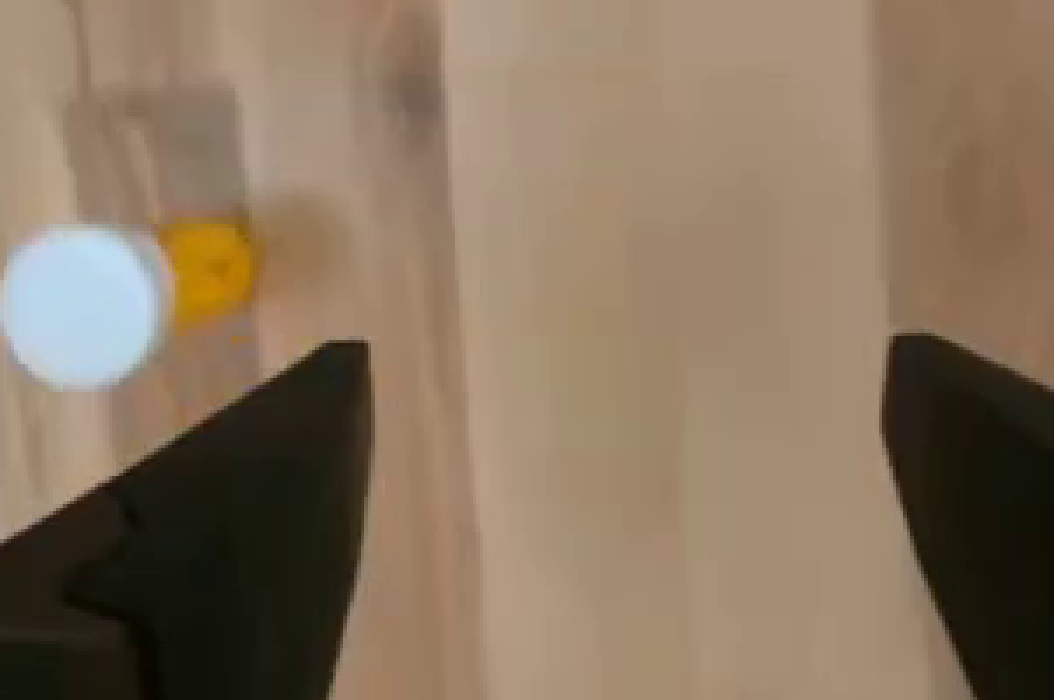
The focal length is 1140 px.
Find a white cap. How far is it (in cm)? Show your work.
Pixel: (85, 288)
Endpoints: (85, 225), (85, 390)
Apparent size = 390 - 225 = 165 px
Actual size: about 2.6 cm
Depth = focal length * actual size / apparent size = 1140 * 2.6 / 165 = 18.0 cm
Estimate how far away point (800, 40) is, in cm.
23.1
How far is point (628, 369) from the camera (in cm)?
23.6
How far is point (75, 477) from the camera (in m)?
0.244
